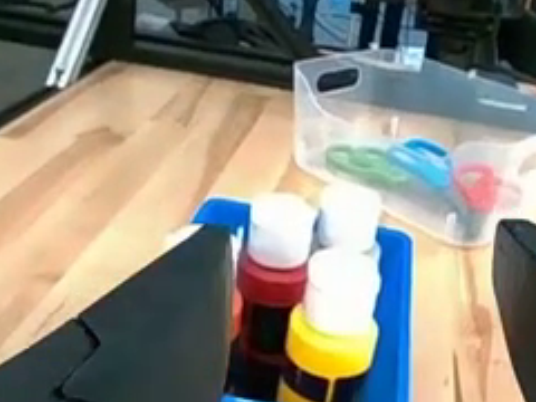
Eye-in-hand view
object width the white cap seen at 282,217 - 0.03 metres
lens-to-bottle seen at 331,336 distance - 0.27 metres
